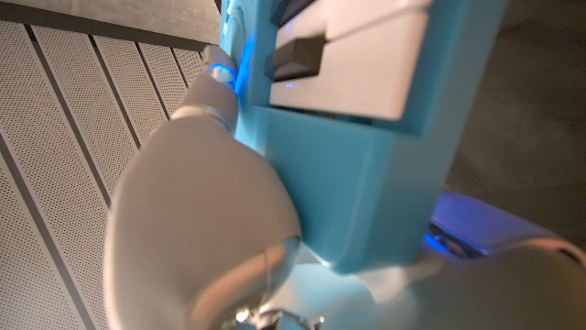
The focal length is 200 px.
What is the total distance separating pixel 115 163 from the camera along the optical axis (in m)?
0.95

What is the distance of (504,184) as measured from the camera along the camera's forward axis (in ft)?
1.43

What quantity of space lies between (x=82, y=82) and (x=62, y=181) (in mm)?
429

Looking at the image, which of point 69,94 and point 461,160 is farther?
point 69,94

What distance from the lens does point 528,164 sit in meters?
0.41

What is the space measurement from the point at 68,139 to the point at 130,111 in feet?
0.91

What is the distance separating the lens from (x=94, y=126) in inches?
36.44

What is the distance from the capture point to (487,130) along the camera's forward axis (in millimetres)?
423

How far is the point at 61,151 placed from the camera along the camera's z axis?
2.713 ft

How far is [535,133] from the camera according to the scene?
387mm

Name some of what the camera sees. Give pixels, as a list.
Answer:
- keyboard [366,137]

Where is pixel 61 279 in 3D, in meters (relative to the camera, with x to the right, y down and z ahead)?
(-0.855, 0.351, 0.748)

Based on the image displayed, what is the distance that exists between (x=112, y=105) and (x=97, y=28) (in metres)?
0.38

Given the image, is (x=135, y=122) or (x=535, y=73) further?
(x=135, y=122)

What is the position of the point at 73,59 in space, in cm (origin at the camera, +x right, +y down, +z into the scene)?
(-100.4, -48.6, 92.5)

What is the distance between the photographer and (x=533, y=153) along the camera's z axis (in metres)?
0.40

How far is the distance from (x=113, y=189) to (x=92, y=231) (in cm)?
17.8

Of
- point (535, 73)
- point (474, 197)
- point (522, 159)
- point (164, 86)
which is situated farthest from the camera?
point (164, 86)
